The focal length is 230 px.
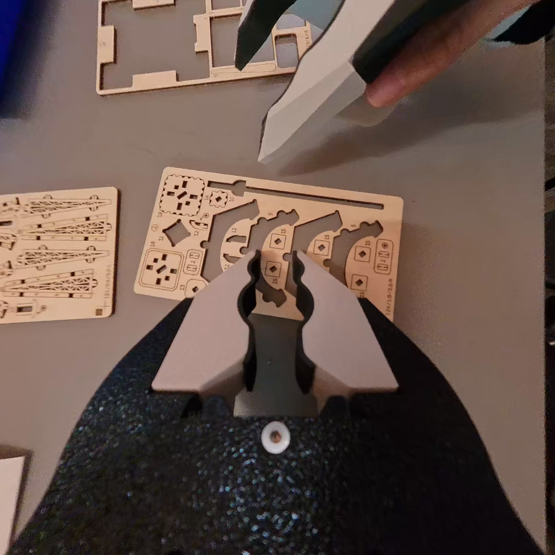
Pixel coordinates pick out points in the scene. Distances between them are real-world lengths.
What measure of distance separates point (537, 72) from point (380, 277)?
0.190 m

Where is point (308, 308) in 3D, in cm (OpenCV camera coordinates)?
(1.3, 1.3, 10.0)

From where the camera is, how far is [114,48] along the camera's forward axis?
0.182 meters

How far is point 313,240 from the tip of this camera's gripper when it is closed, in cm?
2.6

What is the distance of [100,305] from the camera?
151 millimetres

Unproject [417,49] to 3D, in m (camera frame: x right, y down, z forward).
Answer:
(0.053, -0.086, 0.088)

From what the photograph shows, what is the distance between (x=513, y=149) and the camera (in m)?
0.159

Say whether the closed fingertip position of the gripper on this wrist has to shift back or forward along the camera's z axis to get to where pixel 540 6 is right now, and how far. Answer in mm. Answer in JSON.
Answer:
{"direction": "back", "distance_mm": 47}

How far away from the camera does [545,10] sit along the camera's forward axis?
0.107 meters

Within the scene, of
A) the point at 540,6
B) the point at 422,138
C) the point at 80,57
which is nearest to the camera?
the point at 540,6

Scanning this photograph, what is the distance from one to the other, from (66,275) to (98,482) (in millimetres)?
158

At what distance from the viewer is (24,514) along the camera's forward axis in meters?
0.135

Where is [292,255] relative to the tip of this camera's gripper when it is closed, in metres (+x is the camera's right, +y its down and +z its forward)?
(0.009, 0.001, -0.009)

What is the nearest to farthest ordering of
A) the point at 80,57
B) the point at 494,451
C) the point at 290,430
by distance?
the point at 290,430, the point at 494,451, the point at 80,57

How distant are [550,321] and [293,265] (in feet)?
0.692

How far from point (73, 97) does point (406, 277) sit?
10.92 inches

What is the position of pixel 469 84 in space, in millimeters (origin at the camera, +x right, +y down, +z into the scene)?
(138, -139, 167)

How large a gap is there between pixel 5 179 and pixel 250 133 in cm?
18.1

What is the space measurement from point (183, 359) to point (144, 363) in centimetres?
1.1

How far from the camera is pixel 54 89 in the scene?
180mm

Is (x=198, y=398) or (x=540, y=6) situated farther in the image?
(x=540, y=6)

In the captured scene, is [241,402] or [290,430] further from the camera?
[241,402]

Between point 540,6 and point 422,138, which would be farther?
point 422,138

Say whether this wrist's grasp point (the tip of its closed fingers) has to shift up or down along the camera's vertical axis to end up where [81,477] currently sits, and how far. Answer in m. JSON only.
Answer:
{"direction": "down", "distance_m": 0.055}

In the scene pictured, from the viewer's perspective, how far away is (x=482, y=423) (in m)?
0.134

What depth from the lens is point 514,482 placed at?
0.129 metres

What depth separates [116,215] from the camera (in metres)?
0.161
